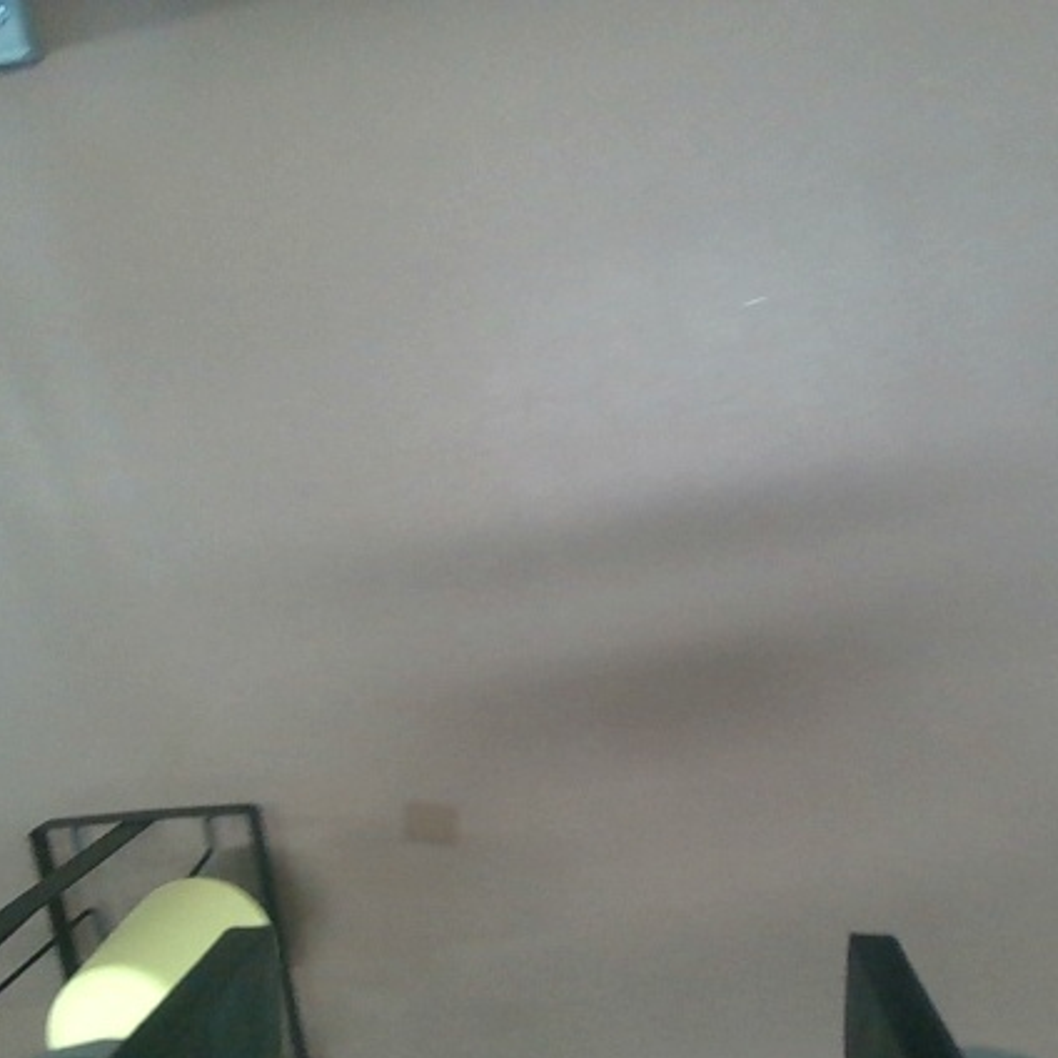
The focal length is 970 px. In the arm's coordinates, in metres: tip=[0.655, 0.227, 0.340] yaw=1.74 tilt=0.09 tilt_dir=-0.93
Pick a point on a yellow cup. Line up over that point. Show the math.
Yellow cup: pixel (158, 959)
Going straight down, the gripper lands at: (661, 613)
Gap right in the image ≈ -0.219 m
Gap up in the image ≈ -0.135 m
Image right, in the arm's axes = (cos(yaw), sin(yaw)) = (cos(1.74), sin(1.74)) = (-0.168, 0.986)
Image up, in the arm's axes = (-sin(yaw), cos(yaw)) = (-0.986, -0.168)
Move = gap right × image right + gap up × image up = -0.219 × (-0.168, 0.986) + (-0.135) × (-0.986, -0.168) = (0.170, -0.193) m
New position = tip + move = (0.655, 0.227) + (0.170, -0.193) = (0.825, 0.034) m
Distance to move = √(0.170² + (-0.193)²) = 0.257 m
Lined up before moving (within 0.02 m)? 0.257 ≥ 0.02, so no
